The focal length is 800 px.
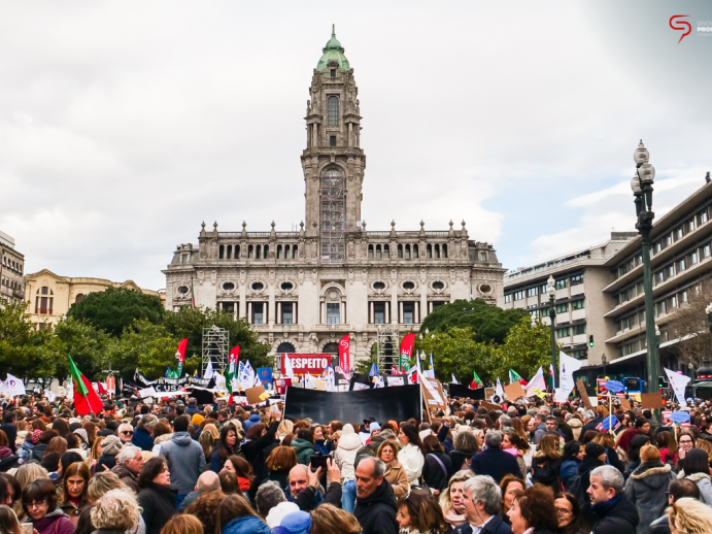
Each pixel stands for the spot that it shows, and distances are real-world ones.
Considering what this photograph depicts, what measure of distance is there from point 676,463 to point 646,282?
21.0 ft

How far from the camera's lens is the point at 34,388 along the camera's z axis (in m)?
57.1

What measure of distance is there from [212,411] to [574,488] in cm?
978

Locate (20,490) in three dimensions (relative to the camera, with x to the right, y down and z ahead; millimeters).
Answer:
(-2933, 1948, 6857)

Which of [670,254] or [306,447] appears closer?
[306,447]

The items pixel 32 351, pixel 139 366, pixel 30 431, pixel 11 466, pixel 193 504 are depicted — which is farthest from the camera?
pixel 139 366

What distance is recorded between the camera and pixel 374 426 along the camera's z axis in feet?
42.1

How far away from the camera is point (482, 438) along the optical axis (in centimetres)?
1236

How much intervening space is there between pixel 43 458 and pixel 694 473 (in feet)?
22.9

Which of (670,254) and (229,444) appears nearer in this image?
(229,444)

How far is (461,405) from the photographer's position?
24356 millimetres

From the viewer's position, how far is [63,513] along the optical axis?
656 centimetres

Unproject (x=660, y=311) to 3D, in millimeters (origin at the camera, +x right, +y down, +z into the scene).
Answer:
(28515, 4197, 75999)

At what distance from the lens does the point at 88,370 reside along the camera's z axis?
5909cm

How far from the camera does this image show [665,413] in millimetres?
20926

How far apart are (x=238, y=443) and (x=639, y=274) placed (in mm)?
76049

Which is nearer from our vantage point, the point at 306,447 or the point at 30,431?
the point at 306,447

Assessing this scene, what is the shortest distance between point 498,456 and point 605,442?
189 centimetres

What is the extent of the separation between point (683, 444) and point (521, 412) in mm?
7943

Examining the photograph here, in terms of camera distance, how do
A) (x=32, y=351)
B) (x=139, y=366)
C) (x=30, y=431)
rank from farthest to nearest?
(x=139, y=366) → (x=32, y=351) → (x=30, y=431)

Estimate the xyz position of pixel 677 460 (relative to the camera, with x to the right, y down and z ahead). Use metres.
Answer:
(4.32, 2.60, 10.93)

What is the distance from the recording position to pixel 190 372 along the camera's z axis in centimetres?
7373

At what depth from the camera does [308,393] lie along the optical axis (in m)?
13.8
